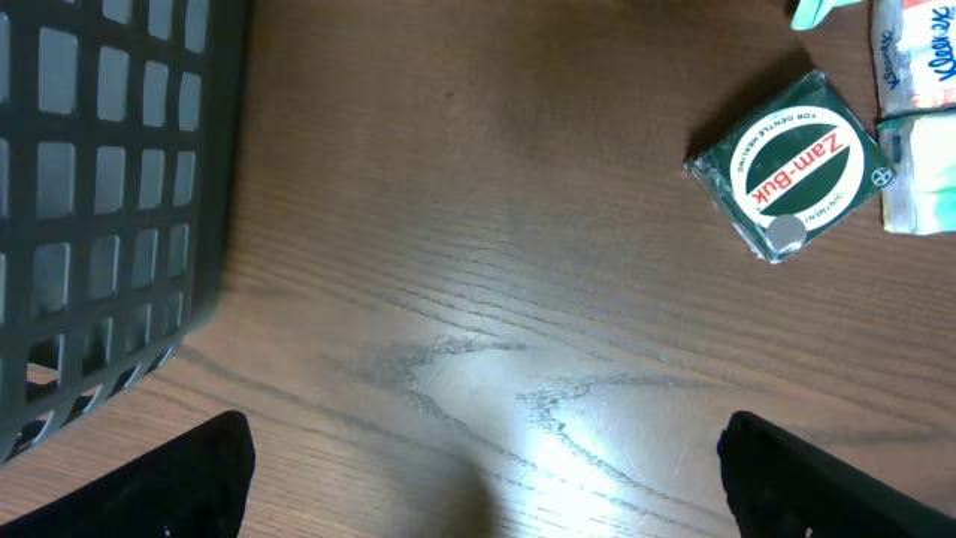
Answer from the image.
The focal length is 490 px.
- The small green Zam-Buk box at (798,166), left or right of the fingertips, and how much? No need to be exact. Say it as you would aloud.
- Right: fourteen centimetres
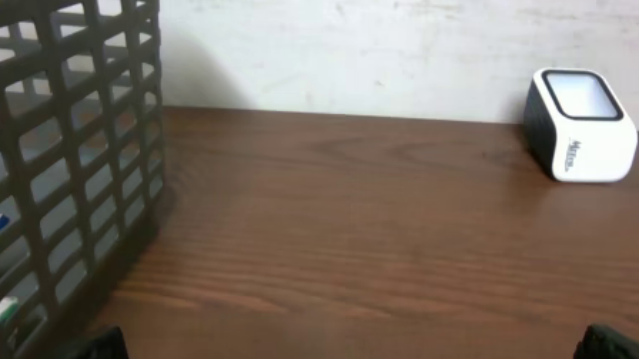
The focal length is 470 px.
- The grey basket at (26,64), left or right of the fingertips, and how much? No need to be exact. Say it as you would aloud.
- Left: fourteen centimetres
